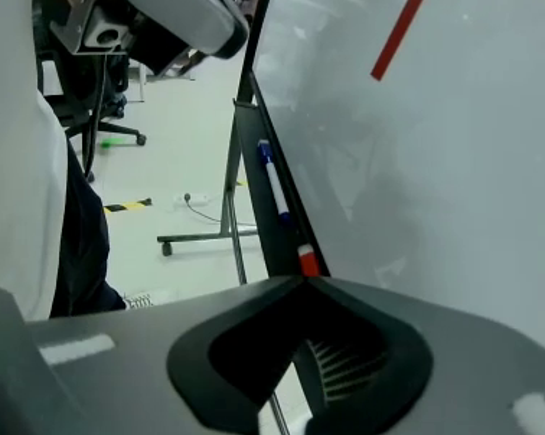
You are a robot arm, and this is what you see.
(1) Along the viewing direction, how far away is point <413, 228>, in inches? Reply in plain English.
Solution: 3.6 inches or so.
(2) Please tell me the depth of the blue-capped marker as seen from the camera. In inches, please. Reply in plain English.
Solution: About 8.9 inches from the camera.
